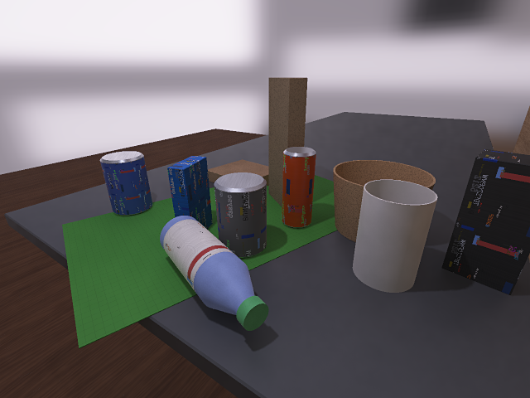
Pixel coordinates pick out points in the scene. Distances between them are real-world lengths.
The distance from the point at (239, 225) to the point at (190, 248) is 8 cm.
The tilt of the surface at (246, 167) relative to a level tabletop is 0°.
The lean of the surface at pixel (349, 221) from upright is 7°.
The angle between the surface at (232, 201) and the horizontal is 90°.
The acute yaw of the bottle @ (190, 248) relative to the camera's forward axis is 37°.
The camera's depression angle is 24°.
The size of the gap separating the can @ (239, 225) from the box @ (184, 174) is 4 cm.
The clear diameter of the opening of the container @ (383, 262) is 8 cm.
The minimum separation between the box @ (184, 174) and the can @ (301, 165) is 13 cm.
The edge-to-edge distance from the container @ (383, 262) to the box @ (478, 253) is 5 cm.
